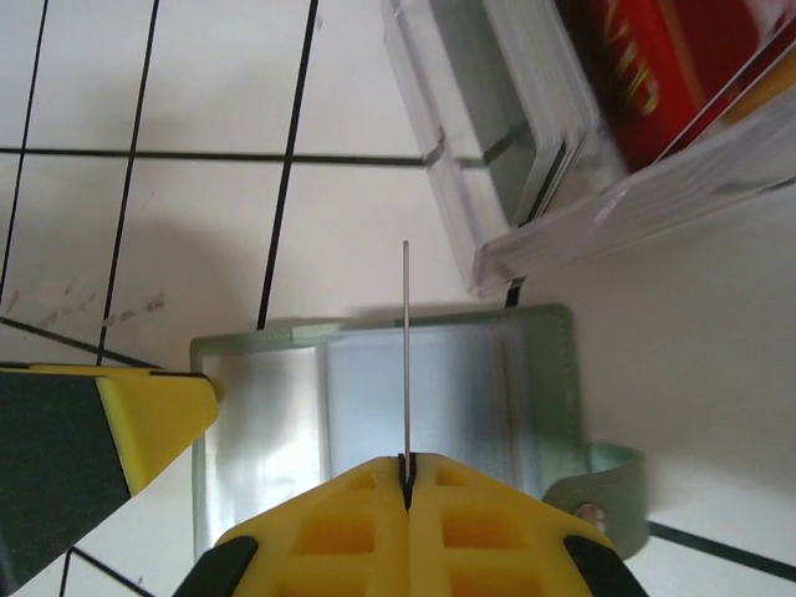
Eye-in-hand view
**Which side of the red card seen at (647, 62) do I nudge, left or right, so it ends up closer to the middle of the image?**
right

**Which direction, left or right, would a camera pan that heads toward the red card seen at (647, 62)?**
right

